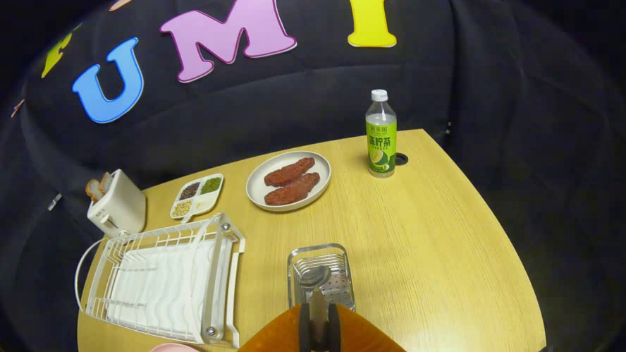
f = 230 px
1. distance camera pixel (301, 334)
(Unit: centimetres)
About 8.4cm.
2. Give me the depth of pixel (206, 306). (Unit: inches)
About 9.3in.
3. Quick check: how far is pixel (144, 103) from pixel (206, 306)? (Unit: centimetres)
About 67.9cm.
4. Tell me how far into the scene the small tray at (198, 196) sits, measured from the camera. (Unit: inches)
About 21.3in.
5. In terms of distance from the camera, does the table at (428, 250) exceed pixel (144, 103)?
No.
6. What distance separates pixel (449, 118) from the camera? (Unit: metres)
About 0.781m.
